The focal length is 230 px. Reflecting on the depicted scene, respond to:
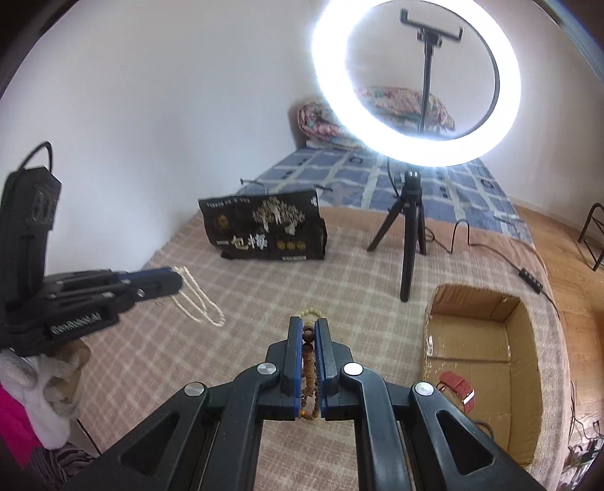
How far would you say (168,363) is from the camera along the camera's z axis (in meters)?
0.308

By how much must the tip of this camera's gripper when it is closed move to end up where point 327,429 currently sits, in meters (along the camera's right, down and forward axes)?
(0.027, 0.164, 0.096)

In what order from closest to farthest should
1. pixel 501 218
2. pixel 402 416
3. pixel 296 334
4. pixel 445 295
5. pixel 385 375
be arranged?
pixel 402 416
pixel 296 334
pixel 385 375
pixel 445 295
pixel 501 218

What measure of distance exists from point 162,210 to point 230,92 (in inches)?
18.52

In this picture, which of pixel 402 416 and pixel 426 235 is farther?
pixel 426 235

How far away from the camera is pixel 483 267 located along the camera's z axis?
1.218 feet

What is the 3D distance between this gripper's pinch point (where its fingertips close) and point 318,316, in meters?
0.229

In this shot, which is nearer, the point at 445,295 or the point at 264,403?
the point at 264,403

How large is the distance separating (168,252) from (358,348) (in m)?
0.506

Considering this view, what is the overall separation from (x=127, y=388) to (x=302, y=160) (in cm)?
102.3

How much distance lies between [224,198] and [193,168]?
31.6 centimetres

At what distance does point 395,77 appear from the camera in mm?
1007

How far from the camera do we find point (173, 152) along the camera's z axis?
513 mm

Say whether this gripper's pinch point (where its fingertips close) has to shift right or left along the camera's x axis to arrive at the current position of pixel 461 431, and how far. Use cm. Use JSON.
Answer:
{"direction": "right", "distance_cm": 4.3}

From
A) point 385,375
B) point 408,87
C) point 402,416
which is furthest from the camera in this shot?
point 408,87

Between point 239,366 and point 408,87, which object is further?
point 408,87

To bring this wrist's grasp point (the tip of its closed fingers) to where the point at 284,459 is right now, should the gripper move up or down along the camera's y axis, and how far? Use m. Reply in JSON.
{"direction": "down", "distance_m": 0.197}

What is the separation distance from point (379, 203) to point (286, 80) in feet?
2.676

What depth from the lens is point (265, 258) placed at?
18.12 inches

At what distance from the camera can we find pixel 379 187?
27.33 inches

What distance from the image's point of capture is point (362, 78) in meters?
1.091

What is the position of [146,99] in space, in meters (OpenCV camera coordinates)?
(-0.394, -0.407, 0.369)

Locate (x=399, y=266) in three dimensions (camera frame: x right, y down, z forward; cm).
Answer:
(18.0, 0.8, 41.1)

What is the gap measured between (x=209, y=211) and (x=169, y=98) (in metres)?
0.384

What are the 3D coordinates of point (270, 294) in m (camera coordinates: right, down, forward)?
(-0.058, 0.055, 0.399)

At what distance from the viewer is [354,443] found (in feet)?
0.678

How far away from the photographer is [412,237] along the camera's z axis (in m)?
0.325
